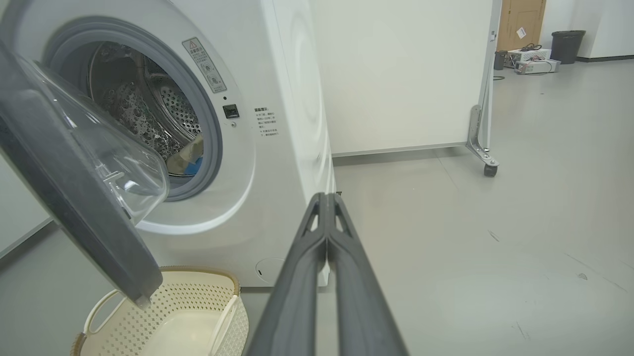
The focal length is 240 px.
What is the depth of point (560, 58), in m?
2.32
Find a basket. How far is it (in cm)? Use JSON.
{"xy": [192, 324], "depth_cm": 57.7}
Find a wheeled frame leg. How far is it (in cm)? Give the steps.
Location: (492, 163)
Endpoints: (470, 116), (489, 176)
Span in pixels = √((489 - 470)² + (176 - 116)²) = 63 px
Physical span ≈ 24.6 cm
Distance = focal length × physical span / span in pixels = 240 × 24.6 / 63 = 93.7 cm
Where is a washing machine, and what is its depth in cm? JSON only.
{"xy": [196, 69], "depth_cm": 36.0}
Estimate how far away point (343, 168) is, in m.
1.15
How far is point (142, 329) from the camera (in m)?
0.54
